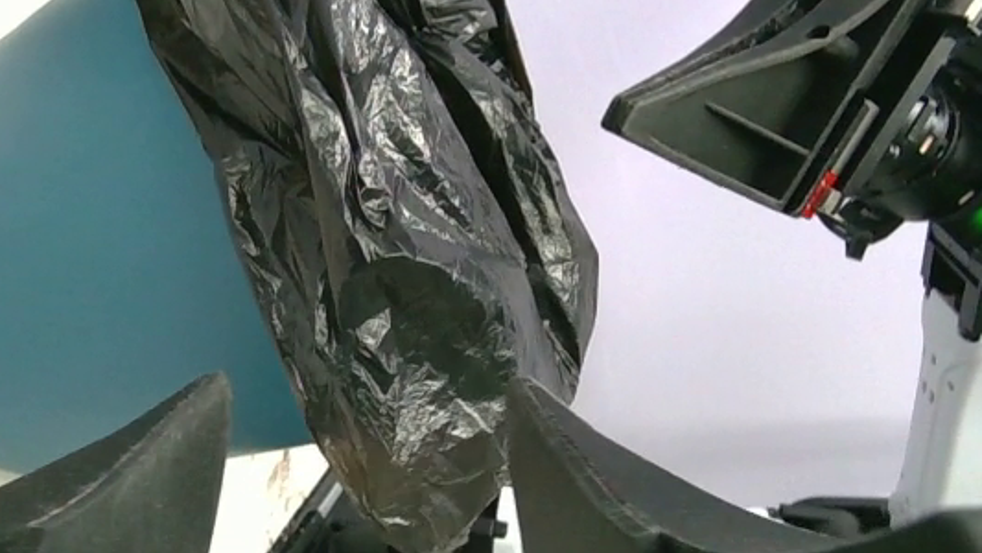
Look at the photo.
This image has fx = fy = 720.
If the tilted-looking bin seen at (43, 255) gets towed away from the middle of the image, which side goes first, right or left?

left

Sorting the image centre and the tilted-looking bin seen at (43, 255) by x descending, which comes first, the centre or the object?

the centre

